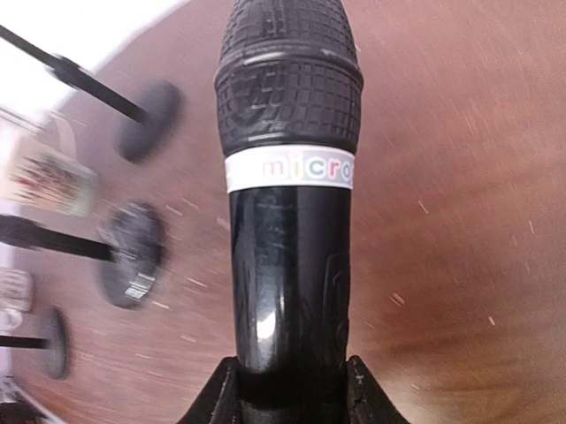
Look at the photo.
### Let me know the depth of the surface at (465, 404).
14 centimeters

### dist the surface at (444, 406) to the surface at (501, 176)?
15 centimeters

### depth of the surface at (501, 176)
16 centimeters

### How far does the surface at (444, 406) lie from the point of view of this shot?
14 centimeters

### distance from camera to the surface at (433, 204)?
18 centimeters

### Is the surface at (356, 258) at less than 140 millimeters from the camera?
Nope

